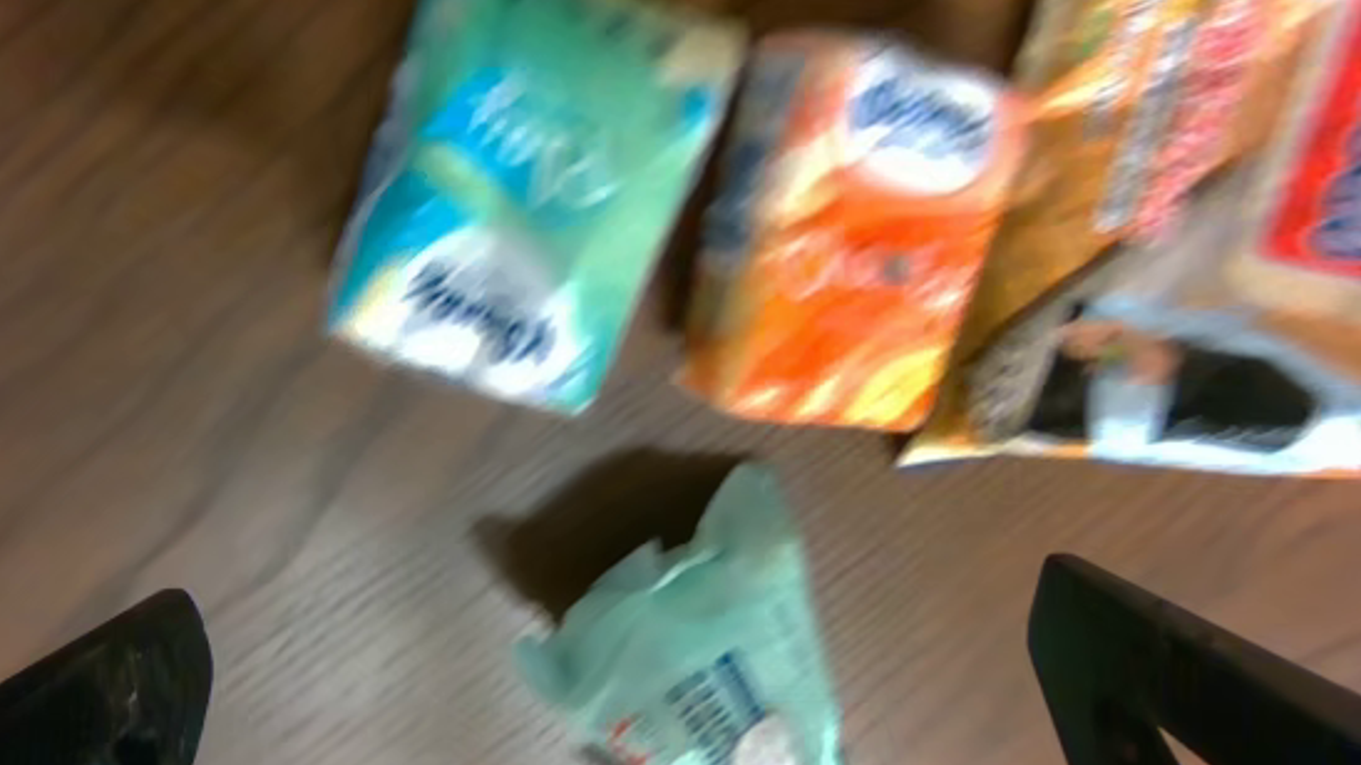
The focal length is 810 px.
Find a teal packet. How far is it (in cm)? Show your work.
Location: (565, 78)
Endpoints: (389, 115), (666, 230)
Size in the image = sqrt((666 - 389)^2 + (230 - 115)^2) = 300 px
True size: about 4.9 cm
Distance from the camera = focal length * true size / size in the image = 810 * 4.9 / 300 = 13.2 cm
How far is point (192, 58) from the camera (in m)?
0.142
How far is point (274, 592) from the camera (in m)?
0.177
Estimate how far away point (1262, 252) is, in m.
0.150
